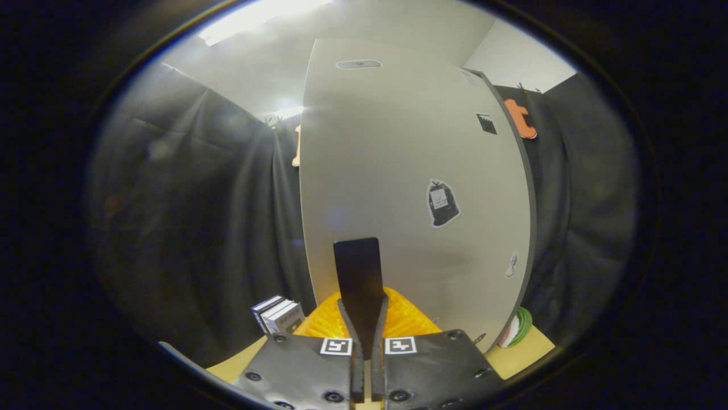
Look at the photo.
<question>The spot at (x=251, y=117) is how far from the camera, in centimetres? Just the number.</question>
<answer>64.2</answer>
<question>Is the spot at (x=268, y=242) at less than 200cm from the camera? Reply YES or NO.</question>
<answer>YES</answer>
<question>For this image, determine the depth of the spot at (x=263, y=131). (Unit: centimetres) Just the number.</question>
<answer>77.6</answer>
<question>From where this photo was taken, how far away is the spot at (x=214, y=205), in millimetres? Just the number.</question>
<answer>516</answer>
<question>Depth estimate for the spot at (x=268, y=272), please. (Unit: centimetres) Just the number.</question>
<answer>81.5</answer>
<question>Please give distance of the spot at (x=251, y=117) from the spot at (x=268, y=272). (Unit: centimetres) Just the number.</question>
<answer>89.3</answer>
